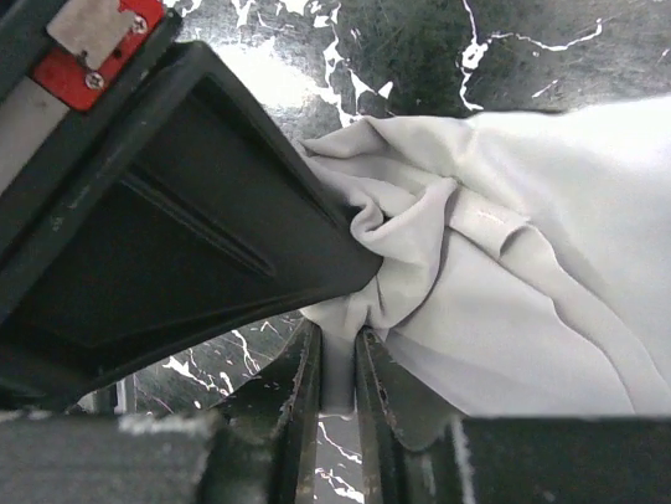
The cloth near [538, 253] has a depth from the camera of 12 cm.
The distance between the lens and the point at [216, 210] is 10 cm.
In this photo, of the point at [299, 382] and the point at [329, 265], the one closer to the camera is the point at [299, 382].
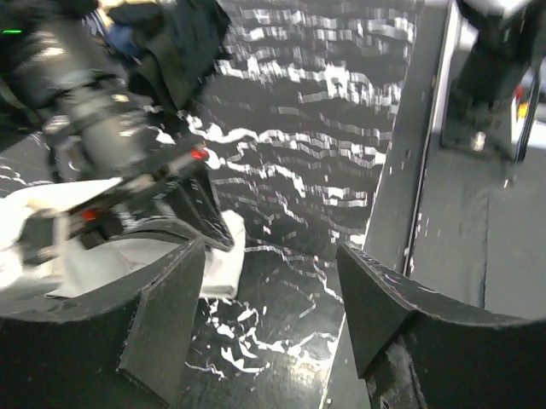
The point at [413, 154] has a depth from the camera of 36 cm.
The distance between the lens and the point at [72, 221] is 19 cm.
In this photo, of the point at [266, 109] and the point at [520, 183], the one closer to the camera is the point at [520, 183].
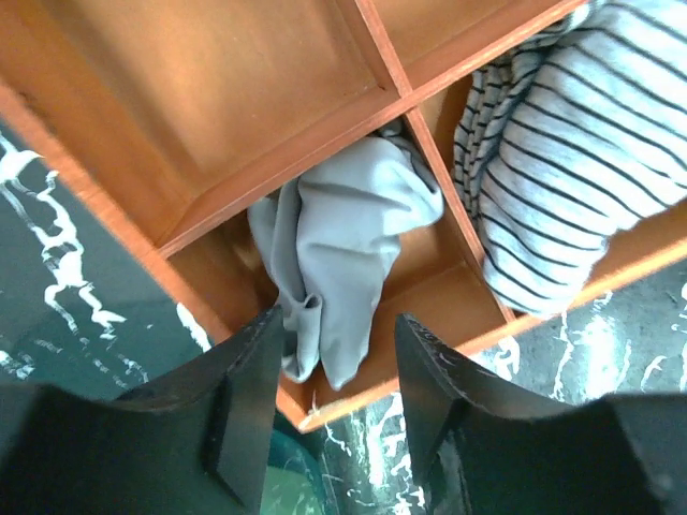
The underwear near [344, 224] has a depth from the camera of 13 cm.
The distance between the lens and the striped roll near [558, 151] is 11 cm.
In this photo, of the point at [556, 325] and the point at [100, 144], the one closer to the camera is the point at [100, 144].
